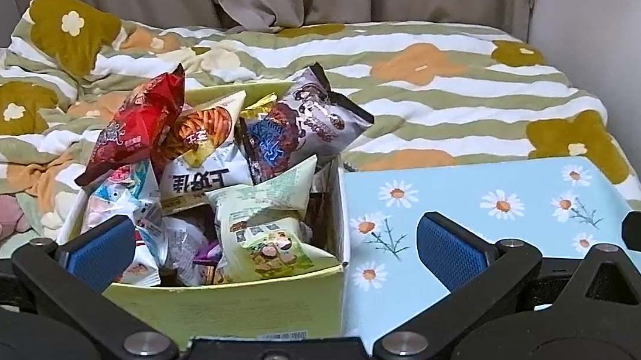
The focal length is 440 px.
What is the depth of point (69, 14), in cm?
119.5
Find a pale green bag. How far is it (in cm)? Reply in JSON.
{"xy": [271, 233], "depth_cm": 27.8}
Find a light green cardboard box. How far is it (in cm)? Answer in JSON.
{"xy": [236, 309], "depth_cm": 26.5}
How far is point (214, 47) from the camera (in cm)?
129.0
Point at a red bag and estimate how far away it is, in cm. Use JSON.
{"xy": [142, 128], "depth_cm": 32.4}
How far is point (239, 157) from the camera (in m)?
0.381
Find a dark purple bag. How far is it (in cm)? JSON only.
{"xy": [300, 122], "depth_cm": 35.0}
